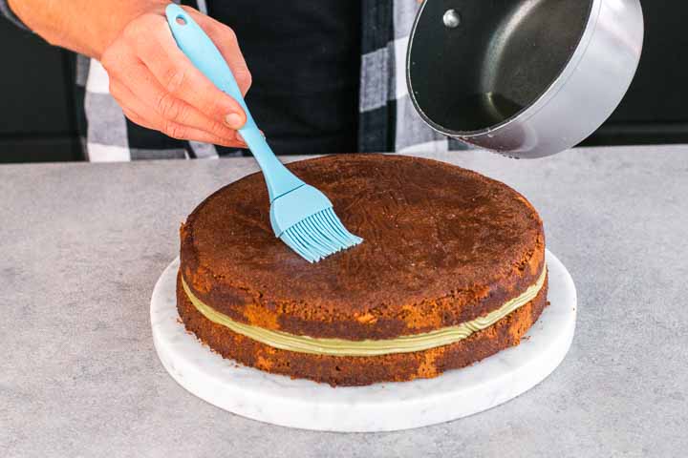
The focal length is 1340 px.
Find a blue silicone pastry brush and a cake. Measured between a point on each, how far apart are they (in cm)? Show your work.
Blue silicone pastry brush: pixel (284, 187), depth ≈ 94.9 cm
Cake: pixel (369, 289), depth ≈ 87.5 cm
Offset across the image ≈ 9.1 cm
Depth offset = 94.9 - 87.5 = 7.4 cm
Straight-line distance = √(offset across the image² + depth offset²) = √(9.1² + 7.4²) = 11.7 cm
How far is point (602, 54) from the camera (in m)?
0.861
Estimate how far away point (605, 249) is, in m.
1.089
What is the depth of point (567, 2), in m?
0.954
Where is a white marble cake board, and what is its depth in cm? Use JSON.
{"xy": [375, 397], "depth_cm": 87.5}
